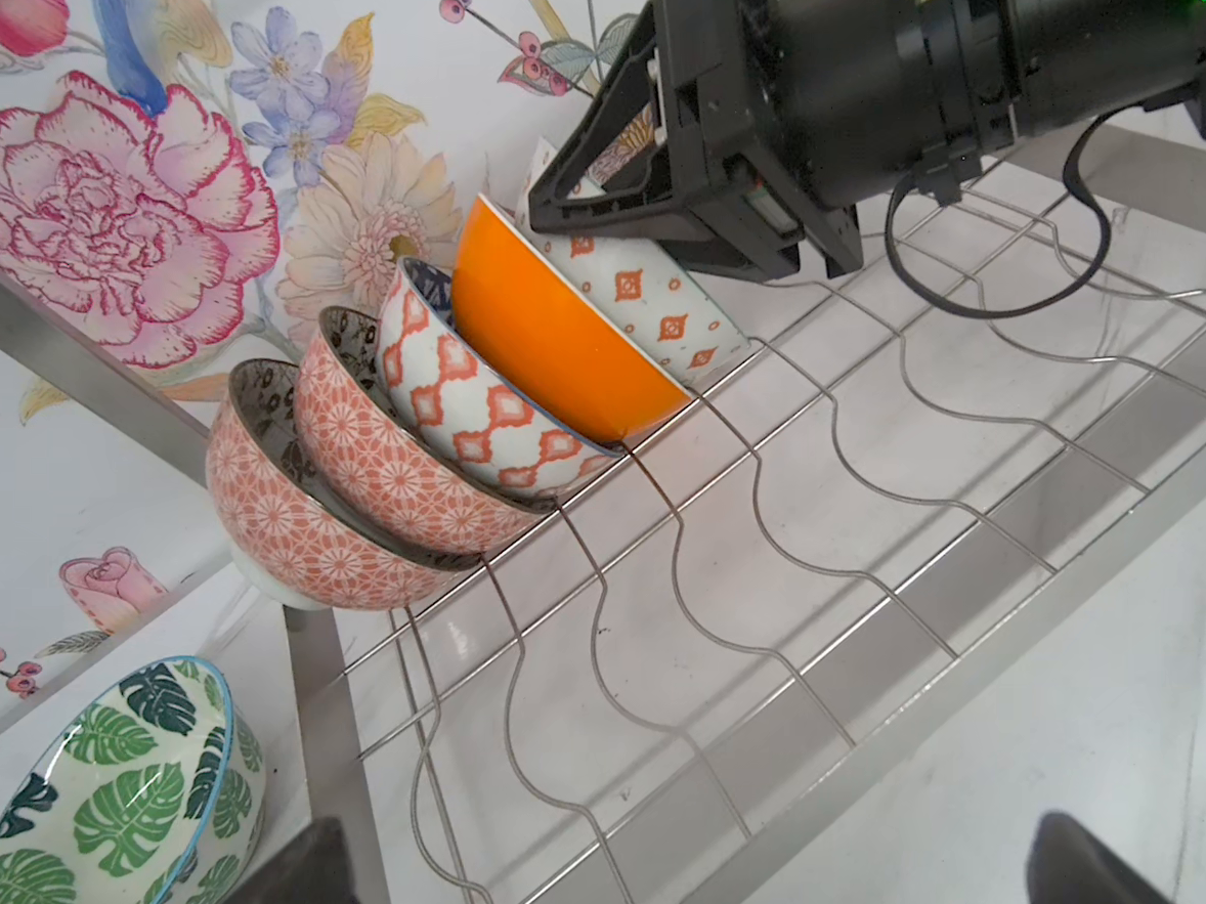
grip width for the orange bowl seen at [542, 335] - 40 millimetres
the orange bowl seen at [542, 335] distance from lens - 239 millimetres
depth at the green leaf bowl seen at [125, 837] - 314 millimetres
